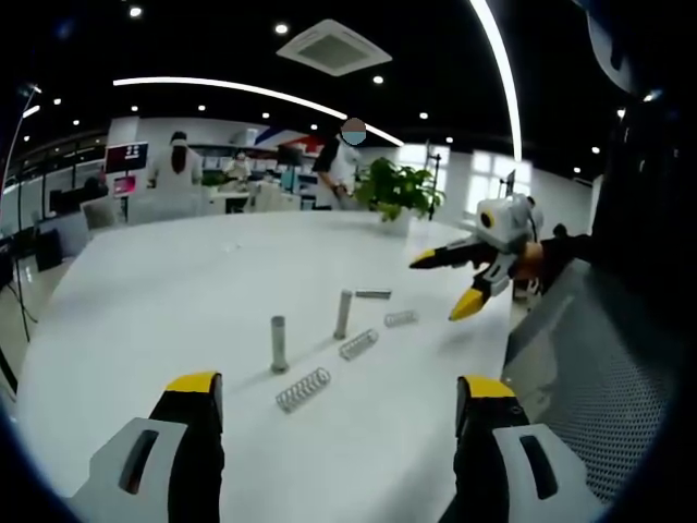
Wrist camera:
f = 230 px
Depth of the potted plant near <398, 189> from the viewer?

approximately 35 in

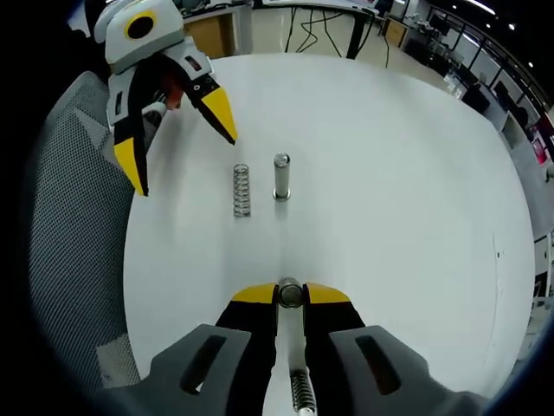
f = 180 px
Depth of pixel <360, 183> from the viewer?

approximately 7 in

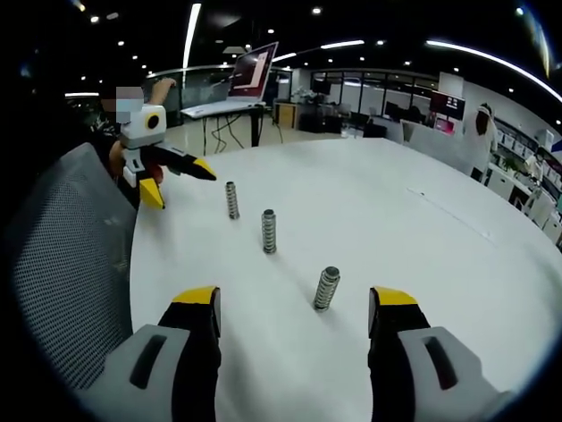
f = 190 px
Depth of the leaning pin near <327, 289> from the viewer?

approximately 6 in

